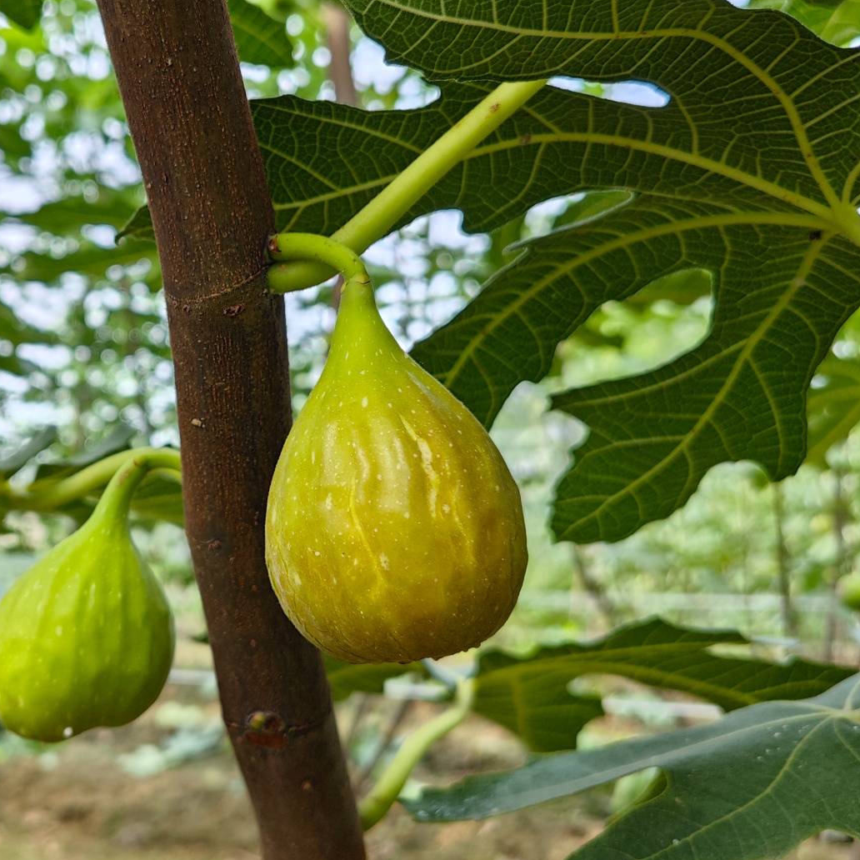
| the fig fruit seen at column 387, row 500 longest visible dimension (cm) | 7.0 |
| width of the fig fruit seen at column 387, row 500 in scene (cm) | 4.1 |
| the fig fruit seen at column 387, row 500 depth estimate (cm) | 28.1 |
